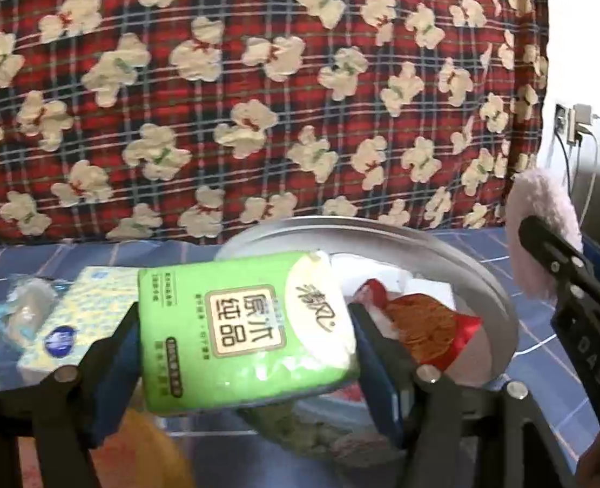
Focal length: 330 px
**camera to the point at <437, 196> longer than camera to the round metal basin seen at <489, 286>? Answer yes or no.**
yes

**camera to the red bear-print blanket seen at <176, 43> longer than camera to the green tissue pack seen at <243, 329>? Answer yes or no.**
yes

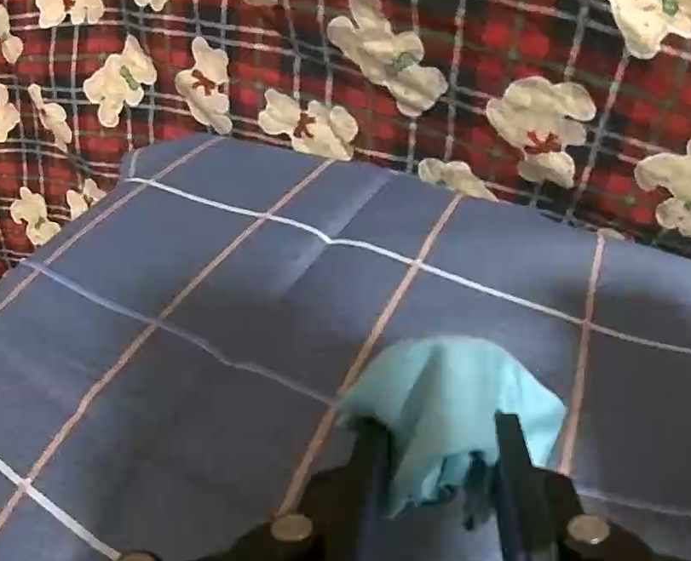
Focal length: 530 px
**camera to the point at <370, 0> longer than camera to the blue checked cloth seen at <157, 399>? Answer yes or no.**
yes

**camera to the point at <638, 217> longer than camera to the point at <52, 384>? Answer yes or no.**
yes

